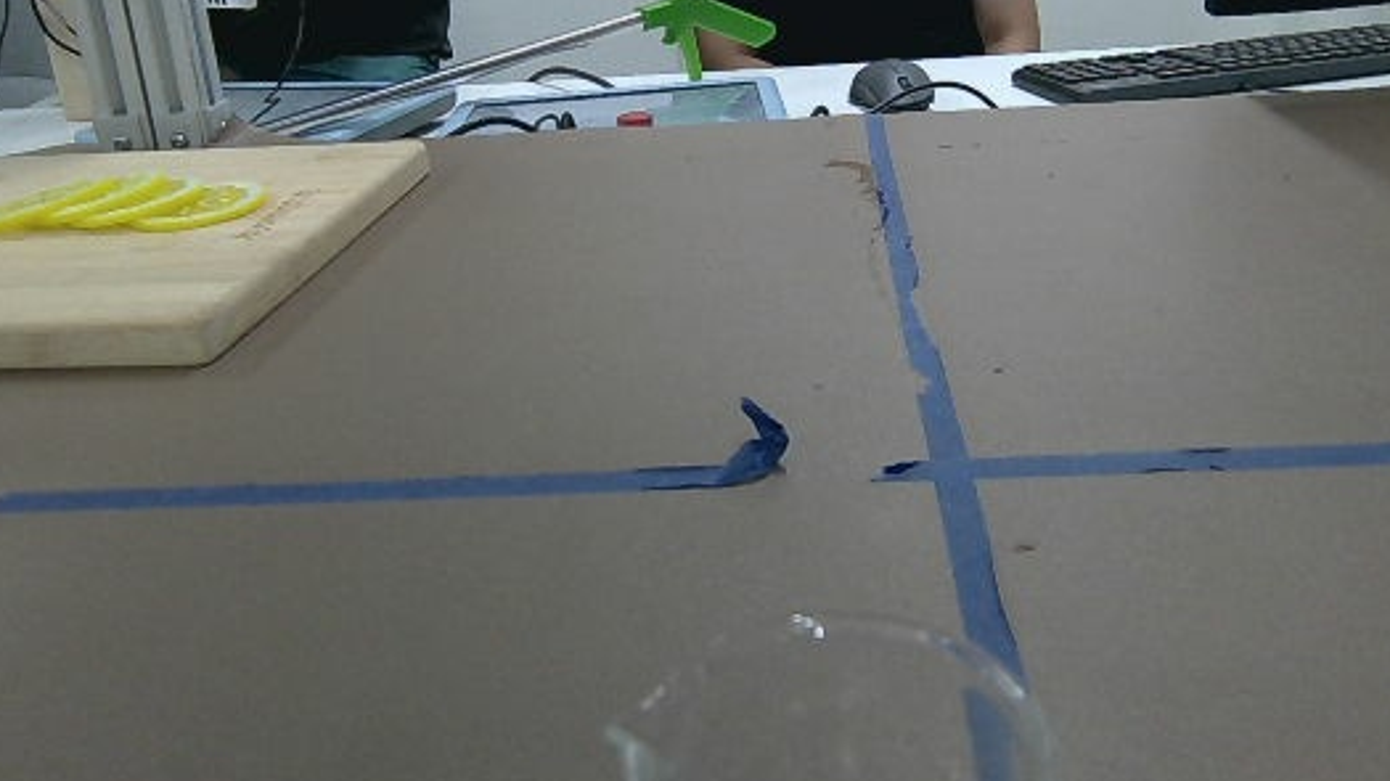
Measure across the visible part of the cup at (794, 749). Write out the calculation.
Physical span ≈ 7.8 cm
Opposite edges: (620, 749), (1049, 749)
Apparent span = 1049 - 620 = 429 px
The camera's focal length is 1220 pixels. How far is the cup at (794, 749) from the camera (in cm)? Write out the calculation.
Distance from the camera = focal length * physical span / apparent span = 1220 * 7.8 / 429 = 22.2 cm
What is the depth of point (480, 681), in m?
0.252
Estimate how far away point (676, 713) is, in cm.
23.7
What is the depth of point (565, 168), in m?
0.629
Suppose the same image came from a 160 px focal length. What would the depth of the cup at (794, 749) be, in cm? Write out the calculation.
Distance from the camera = focal length * physical span / apparent span = 160 * 7.8 / 429 = 2.9 cm
